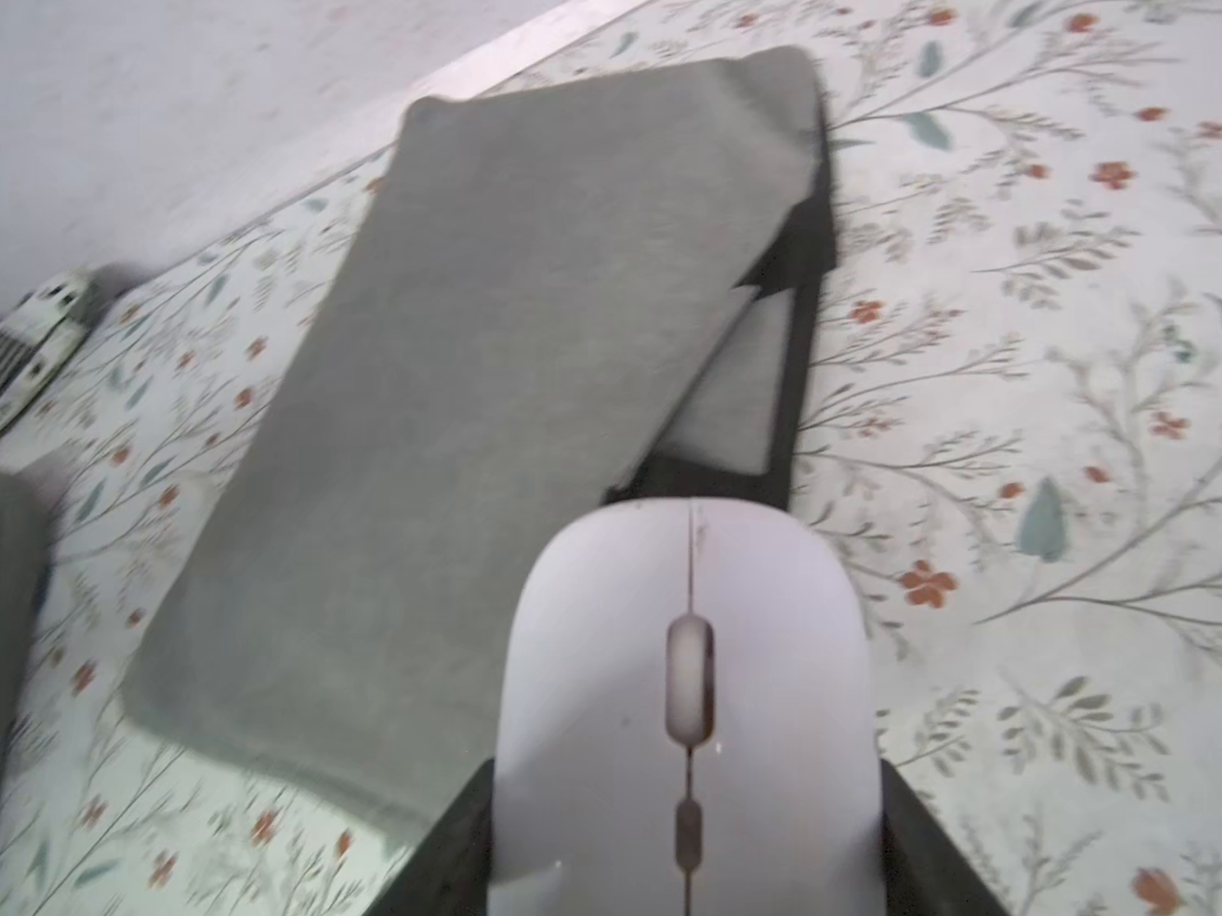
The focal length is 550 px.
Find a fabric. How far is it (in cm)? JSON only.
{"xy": [574, 218], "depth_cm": 30.4}
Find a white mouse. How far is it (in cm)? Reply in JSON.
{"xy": [761, 899], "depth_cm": 7.0}
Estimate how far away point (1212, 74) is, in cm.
26.7
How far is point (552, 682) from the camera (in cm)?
7.8
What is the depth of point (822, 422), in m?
0.255
